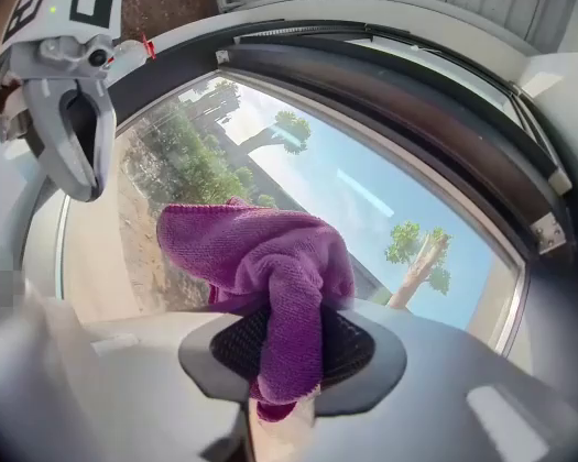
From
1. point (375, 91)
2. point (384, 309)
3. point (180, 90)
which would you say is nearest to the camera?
point (384, 309)

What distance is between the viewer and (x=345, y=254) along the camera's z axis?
0.10 m

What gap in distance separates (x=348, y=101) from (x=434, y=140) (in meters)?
0.14

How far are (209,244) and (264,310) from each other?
53 millimetres

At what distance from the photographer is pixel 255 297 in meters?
0.09

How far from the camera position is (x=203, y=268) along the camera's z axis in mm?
106

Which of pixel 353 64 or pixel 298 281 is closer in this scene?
pixel 298 281

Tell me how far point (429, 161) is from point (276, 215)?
201 millimetres

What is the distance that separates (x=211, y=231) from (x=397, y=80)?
281 millimetres

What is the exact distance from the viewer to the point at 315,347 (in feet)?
0.24

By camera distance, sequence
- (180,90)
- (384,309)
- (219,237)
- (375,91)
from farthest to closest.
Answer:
(180,90), (375,91), (219,237), (384,309)

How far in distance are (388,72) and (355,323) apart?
302mm

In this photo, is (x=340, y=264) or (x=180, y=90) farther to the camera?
(x=180, y=90)

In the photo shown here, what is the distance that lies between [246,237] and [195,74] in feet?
1.99

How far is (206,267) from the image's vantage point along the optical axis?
0.11 m

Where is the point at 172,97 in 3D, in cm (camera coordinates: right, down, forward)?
(-37.3, -40.2, 36.6)

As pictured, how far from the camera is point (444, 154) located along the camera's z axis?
0.479ft

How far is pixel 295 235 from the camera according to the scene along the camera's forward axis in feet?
0.32

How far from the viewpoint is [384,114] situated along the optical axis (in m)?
0.18

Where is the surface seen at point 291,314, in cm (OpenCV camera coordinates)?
(0.1, 4.1, 7.9)

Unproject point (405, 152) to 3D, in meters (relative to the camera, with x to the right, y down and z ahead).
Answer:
(0.151, -0.100, 0.172)

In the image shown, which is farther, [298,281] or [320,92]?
[320,92]

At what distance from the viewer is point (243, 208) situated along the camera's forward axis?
0.11 meters
